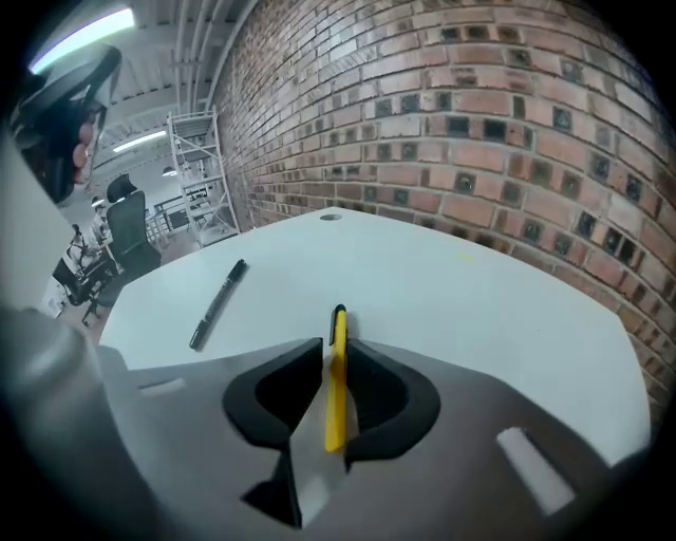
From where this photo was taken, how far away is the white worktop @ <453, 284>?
0.165 meters.
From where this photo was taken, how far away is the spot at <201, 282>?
0.187 meters.
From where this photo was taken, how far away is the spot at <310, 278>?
0.189 meters.
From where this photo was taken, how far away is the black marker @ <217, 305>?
0.144 meters.
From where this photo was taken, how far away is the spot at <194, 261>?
0.242 meters.
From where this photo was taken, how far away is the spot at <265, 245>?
0.276 meters.
